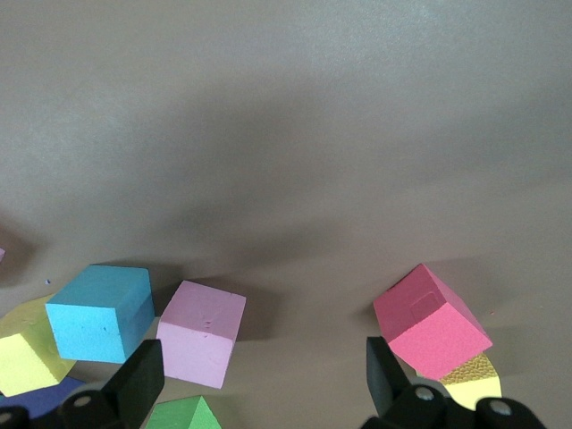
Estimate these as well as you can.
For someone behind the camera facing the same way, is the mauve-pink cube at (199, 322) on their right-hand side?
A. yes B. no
B.
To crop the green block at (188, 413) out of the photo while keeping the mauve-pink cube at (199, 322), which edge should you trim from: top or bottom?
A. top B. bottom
B.
